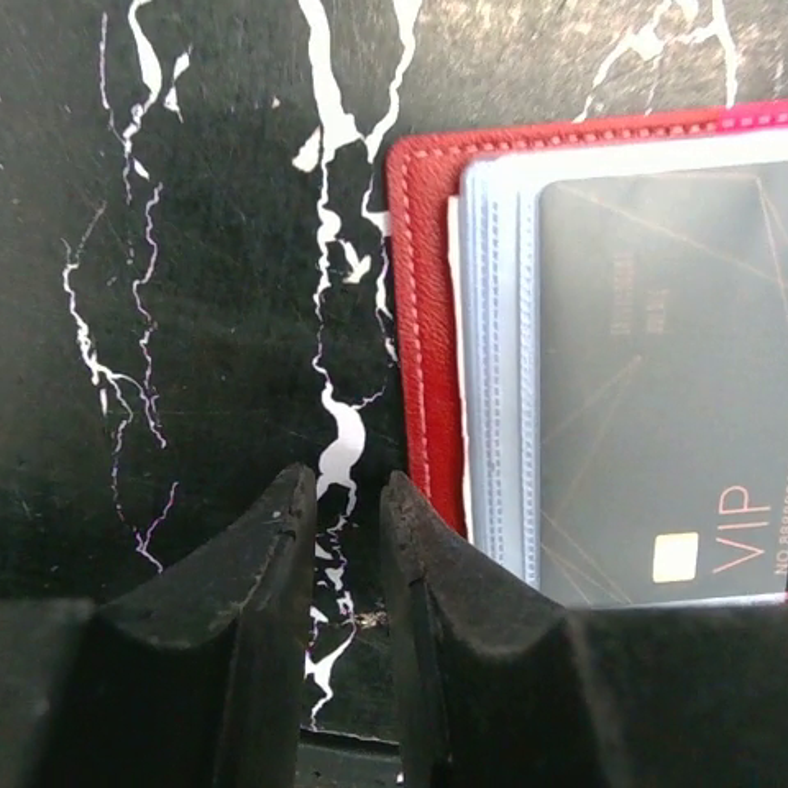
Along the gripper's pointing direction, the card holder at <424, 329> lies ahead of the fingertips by 0.7 inches.
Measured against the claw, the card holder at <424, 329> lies right.
